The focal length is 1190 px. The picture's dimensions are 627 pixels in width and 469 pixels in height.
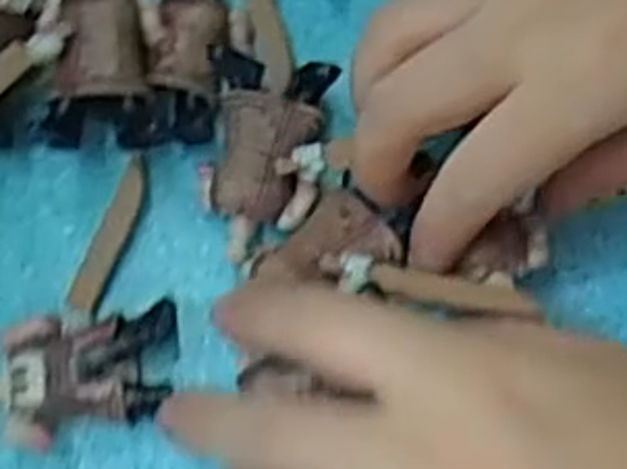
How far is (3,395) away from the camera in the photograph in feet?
1.073

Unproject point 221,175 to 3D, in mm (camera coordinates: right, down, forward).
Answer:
(-26, -17, 338)

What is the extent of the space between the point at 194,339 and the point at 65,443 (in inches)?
1.76

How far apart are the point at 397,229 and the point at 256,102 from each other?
0.178 ft

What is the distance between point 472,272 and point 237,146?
0.247 ft

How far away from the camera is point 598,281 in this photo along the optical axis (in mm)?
334

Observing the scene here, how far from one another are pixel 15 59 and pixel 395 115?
0.111 meters

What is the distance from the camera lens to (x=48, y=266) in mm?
348

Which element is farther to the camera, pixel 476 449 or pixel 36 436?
pixel 36 436

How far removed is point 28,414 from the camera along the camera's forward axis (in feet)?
1.050

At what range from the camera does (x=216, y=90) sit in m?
0.344

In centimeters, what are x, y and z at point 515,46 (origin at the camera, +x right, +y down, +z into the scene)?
(4.9, -4.5, 28.1)

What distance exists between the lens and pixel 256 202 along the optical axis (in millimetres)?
333

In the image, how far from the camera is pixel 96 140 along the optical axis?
1.166 ft

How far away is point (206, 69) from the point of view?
0.345m

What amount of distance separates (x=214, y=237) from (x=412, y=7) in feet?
0.308

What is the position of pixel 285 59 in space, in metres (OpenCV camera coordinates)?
(-0.008, -0.053, 0.354)

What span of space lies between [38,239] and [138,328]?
0.156 feet

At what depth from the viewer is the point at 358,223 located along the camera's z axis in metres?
0.326
